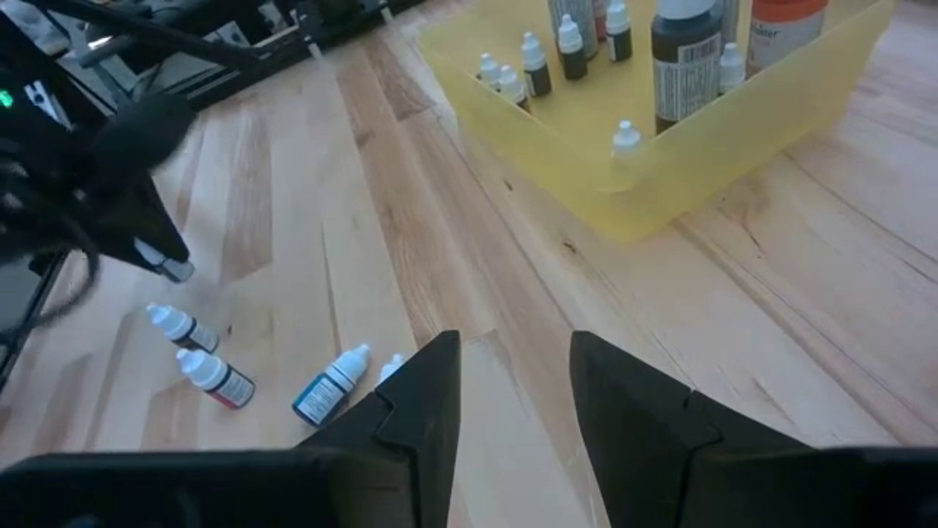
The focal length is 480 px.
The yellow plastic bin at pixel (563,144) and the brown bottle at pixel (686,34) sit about 8.8 centimetres from each other.
